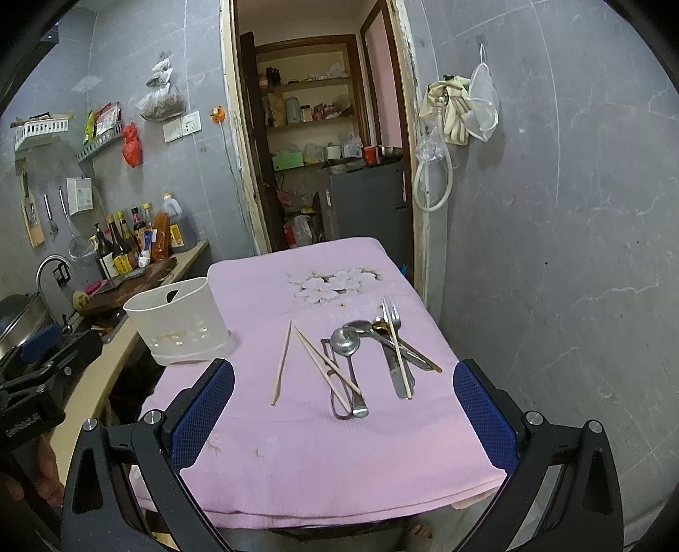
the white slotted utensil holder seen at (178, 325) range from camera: 352 millimeters
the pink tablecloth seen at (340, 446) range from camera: 242 millimeters
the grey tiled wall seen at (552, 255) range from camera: 524 millimeters
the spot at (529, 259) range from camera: 623 millimeters
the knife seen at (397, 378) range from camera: 325 millimeters
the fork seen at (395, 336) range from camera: 378 millimeters
